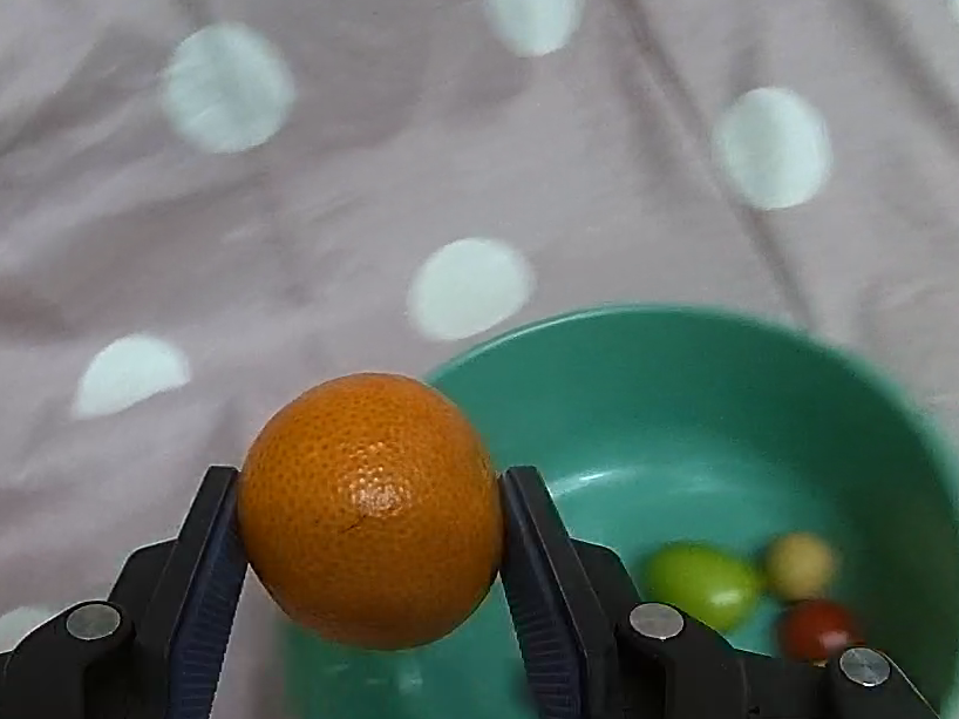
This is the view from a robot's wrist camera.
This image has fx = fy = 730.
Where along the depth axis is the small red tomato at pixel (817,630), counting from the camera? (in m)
Around 0.187 m
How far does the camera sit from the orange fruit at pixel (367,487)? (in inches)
Around 4.1 in
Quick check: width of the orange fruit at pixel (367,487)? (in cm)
Around 4.1 cm
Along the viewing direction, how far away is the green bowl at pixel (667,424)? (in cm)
Around 26.7 cm
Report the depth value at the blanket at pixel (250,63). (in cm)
Around 37.5 cm
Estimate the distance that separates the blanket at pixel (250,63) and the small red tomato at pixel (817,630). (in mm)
Around 369 mm
